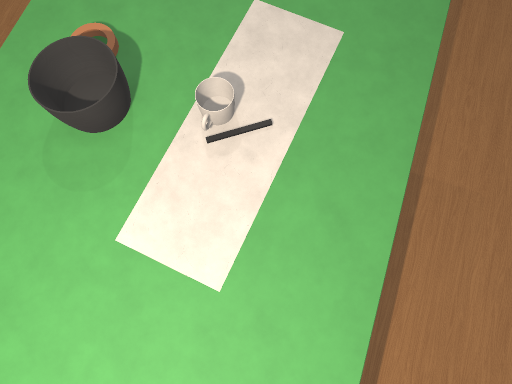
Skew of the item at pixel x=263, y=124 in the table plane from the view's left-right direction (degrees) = 17°
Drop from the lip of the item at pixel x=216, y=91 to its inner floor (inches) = 2.7 inches
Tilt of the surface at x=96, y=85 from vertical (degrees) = 90°
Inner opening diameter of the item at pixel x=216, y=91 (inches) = 3.2 inches
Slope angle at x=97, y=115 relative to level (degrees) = 87°
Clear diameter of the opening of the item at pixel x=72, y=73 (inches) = 6.9 inches
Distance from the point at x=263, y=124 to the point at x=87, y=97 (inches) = 16.6 inches
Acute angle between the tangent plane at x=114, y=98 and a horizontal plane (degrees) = 88°
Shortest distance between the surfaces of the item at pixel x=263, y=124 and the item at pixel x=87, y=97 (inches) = 7.5 inches
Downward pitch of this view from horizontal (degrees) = 74°
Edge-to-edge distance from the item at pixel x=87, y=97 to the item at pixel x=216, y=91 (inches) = 6.0 inches
